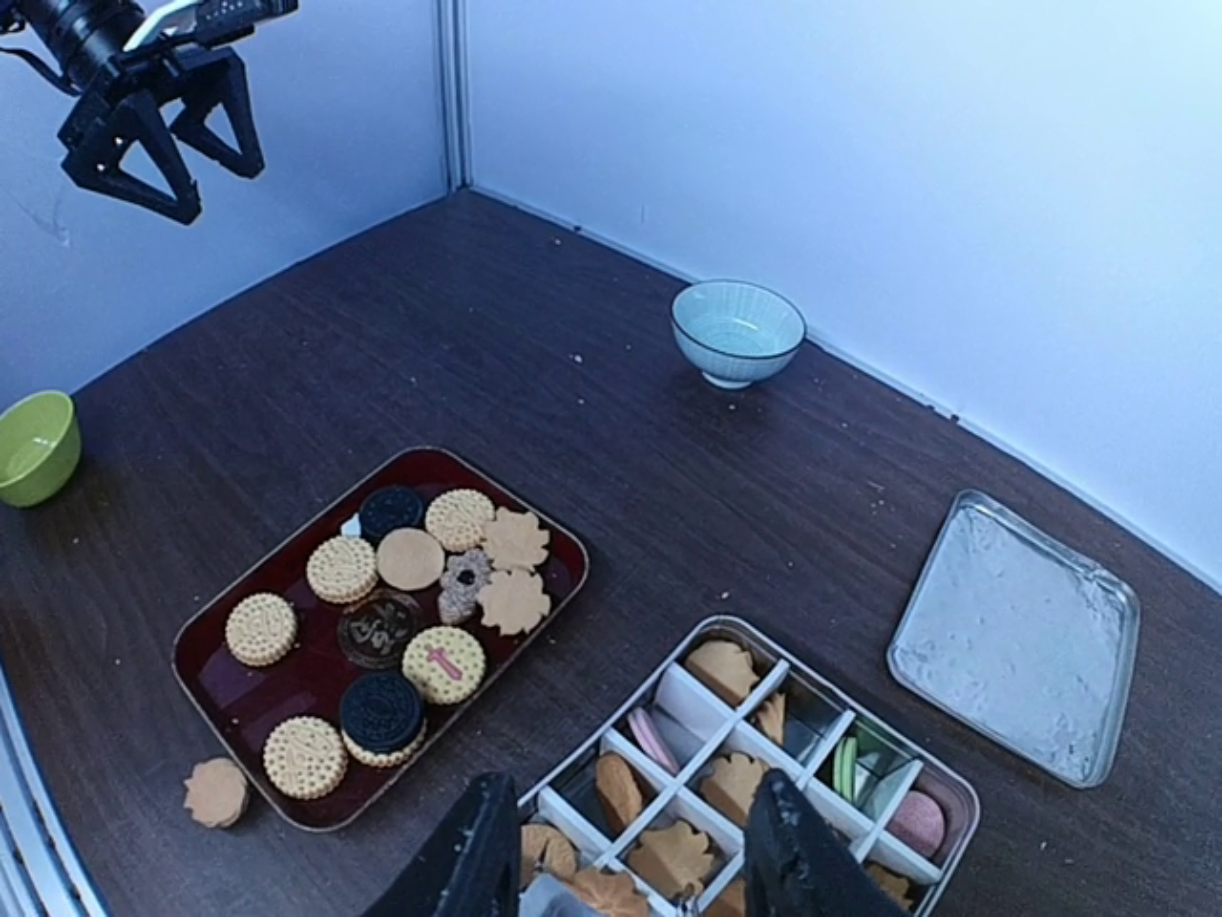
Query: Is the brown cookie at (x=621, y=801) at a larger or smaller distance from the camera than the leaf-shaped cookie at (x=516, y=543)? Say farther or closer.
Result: closer
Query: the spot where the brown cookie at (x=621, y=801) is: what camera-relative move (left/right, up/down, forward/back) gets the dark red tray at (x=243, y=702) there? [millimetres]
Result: 224mm right, 16mm down and 46mm back
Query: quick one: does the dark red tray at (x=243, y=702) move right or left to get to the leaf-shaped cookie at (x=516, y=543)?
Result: right
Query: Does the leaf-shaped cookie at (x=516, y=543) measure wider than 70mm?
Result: no
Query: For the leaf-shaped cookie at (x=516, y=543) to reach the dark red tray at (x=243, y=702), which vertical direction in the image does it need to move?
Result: down
